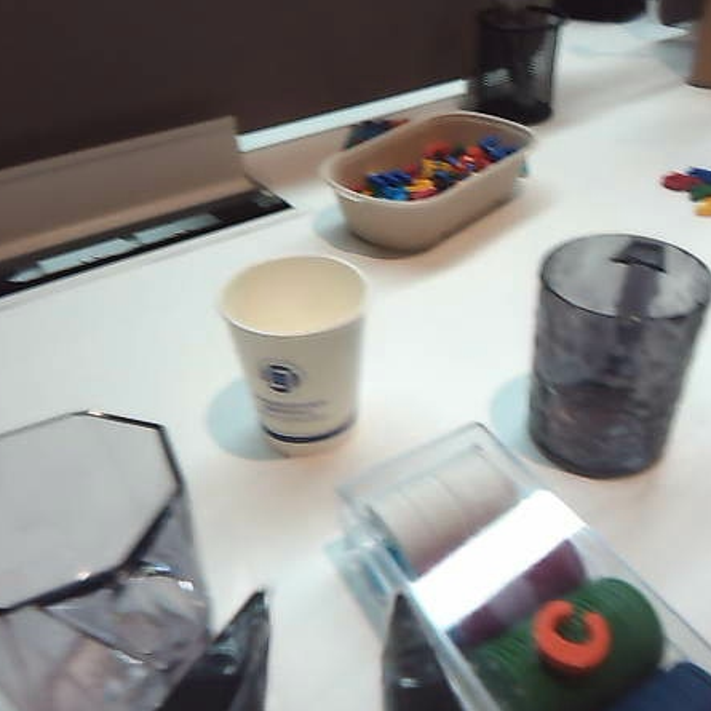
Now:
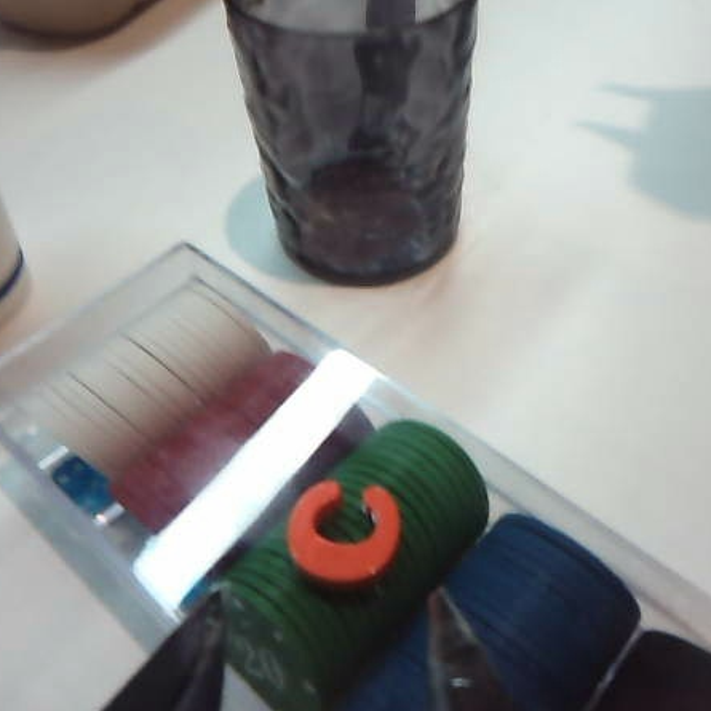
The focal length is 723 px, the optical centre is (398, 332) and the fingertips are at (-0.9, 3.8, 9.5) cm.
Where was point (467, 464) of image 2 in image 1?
[655, 619]
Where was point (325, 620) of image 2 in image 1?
[550, 690]
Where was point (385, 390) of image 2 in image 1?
[600, 555]
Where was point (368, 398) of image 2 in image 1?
[589, 556]
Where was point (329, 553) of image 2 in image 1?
[561, 645]
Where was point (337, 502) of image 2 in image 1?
[569, 614]
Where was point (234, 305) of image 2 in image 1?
[503, 471]
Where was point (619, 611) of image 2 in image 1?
out of view
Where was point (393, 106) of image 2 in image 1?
[638, 358]
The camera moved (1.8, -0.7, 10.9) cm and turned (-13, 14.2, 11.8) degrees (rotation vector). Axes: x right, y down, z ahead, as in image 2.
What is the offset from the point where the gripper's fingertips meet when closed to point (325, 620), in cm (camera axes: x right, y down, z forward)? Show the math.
Same point in image 1: (550, 690)
Lens distortion: small
With the camera's turn undone = (550, 690) rotated by (13, -14.2, -11.8) degrees = (411, 480)
Disparity in y = 480 - 620 = -140 px
Pixels from centre = 480 - 332 = 148 px
Depth = (focal length * move down - pixels from centre * move ahead) / disparity = (723 * (-0.7) - 148 * 10.9) / (-140) = (-506.1 - 1613.2) / (-140) = -2119.3 / (-140) = 15.1 cm
Right of the camera = (x - centre x) * depth / focal length = (325 - 398) * 15.1 / 723 = -1.5 cm
Down from the camera = (y - centre y) * depth / focal length = (620 - 332) * 15.1 / 723 = 6.0 cm
From the fingertips = (right, down, depth) - fingertips = (-1.5, 6.0, 15.1) - (-0.9, 3.8, 9.5) = (-0.6, 2.2, 5.6) cm
If I closed now, would that point be between the fingertips? no
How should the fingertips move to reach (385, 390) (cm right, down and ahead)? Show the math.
Same point in image 1: (600, 555)
Lens distortion: too large to triangulate
Depth ~ 21.0 cm
Right of the camera = (x - centre x) * depth / focal length = (385 - 398) * 21.0 / 723 = -0.4 cm
Down from the camera = (y - centre y) * depth / focal length = (390 - 332) * 21.0 / 723 = 1.7 cm
From the fingertips = (right, down, depth) - fingertips = (-0.4, 1.7, 21.0) - (-0.9, 3.8, 9.5) = (0.5, -2.1, 11.5) cm
If I closed now, would that point be between the fingertips? no
